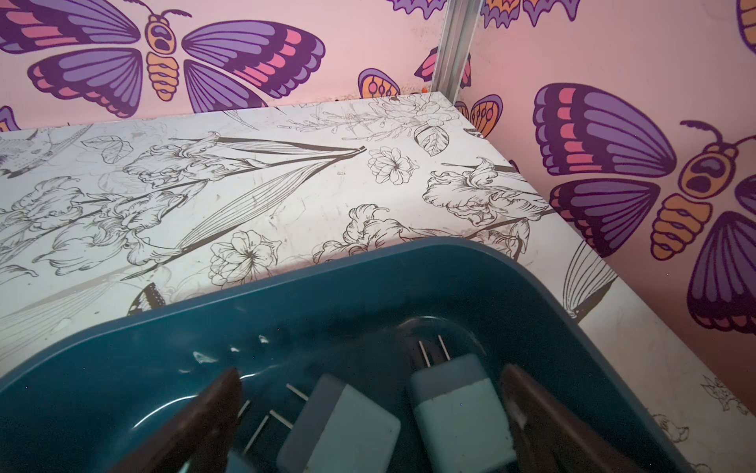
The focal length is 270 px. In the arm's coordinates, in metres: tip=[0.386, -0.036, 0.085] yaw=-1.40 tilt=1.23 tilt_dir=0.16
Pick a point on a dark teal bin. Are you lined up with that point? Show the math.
Dark teal bin: at (340, 317)
Going straight down, the gripper lands at: (370, 417)
Offset right in the picture ≈ -0.020 m
Offset up in the picture ≈ 0.048 m
Picture right, in the arm's axes = (cos(yaw), sin(yaw)) = (cos(-1.40), sin(-1.40)) = (0.170, -0.985)
Picture up, in the arm's axes = (-sin(yaw), cos(yaw)) = (0.985, 0.170)
Move = offset right × picture right + offset up × picture up = -0.020 × (0.170, -0.985) + 0.048 × (0.985, 0.170) = (0.044, 0.028) m
Target = tip + move = (0.386, -0.036) + (0.044, 0.028) = (0.430, -0.008) m
Length of the move = √(0.044² + 0.028²) = 0.052 m
Lined up (within 0.02 m)? 0.052 ≥ 0.02, so no
